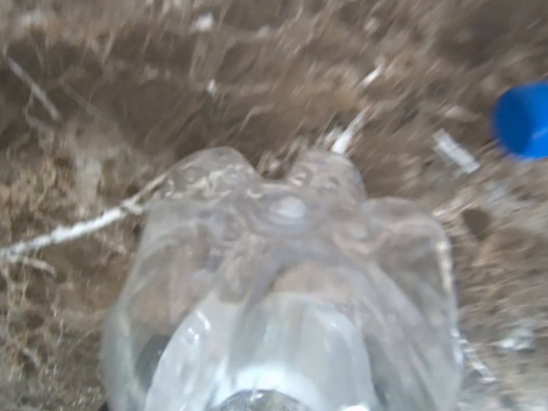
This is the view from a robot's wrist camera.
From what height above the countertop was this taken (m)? The camera is at 0.174 metres.
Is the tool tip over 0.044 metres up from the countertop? Yes.
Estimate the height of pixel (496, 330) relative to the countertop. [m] It's 0.000 metres up.
